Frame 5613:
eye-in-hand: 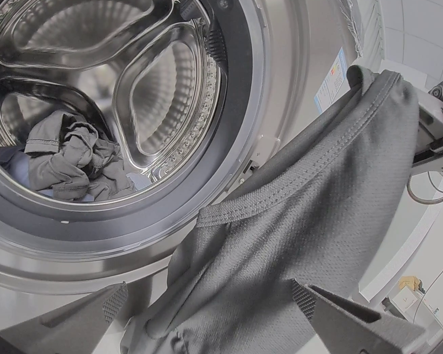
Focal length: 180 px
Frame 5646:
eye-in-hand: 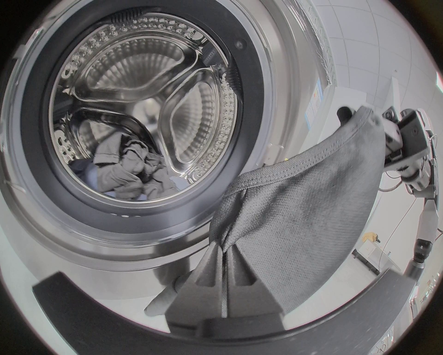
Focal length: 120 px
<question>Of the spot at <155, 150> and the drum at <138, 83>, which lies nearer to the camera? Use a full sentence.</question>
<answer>The spot at <155, 150> and the drum at <138, 83> differ in depth, and the closer of them is the drum at <138, 83>.</answer>
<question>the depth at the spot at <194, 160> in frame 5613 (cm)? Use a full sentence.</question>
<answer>The image puts the spot at <194, 160> in frame 5613 at a depth of 24.5 centimetres.</answer>
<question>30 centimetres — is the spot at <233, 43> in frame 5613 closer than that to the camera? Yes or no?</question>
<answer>Yes</answer>
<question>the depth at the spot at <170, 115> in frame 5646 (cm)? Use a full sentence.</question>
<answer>Seen from the camera, the spot at <170, 115> in frame 5646 lies at a depth of 32.6 centimetres.</answer>
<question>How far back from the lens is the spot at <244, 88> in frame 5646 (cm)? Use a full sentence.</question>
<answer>Relative to the camera, the spot at <244, 88> in frame 5646 sits at a depth of 14.9 centimetres.</answer>
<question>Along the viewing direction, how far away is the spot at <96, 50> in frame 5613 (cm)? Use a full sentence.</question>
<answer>Measured from the camera, the spot at <96, 50> in frame 5613 is 25.2 centimetres away.</answer>
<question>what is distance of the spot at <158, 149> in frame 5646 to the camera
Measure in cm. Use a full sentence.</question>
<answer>The range from the camera to the spot at <158, 149> in frame 5646 is 35.8 centimetres.</answer>
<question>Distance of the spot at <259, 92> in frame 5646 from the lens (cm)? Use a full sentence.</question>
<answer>In camera coordinates, the spot at <259, 92> in frame 5646 has a depth of 13.4 centimetres.</answer>
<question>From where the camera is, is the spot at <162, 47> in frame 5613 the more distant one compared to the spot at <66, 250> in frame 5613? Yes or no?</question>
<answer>Yes</answer>
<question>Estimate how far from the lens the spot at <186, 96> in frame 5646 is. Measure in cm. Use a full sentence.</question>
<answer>The spot at <186, 96> in frame 5646 appears at a camera distance of 33.2 centimetres.</answer>
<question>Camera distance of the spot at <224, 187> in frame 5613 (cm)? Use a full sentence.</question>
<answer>Measured from the camera, the spot at <224, 187> in frame 5613 is 22.9 centimetres away.</answer>
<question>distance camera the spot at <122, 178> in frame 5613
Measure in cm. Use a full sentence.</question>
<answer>The distance between the camera and the spot at <122, 178> in frame 5613 comes out to 32.0 centimetres.</answer>
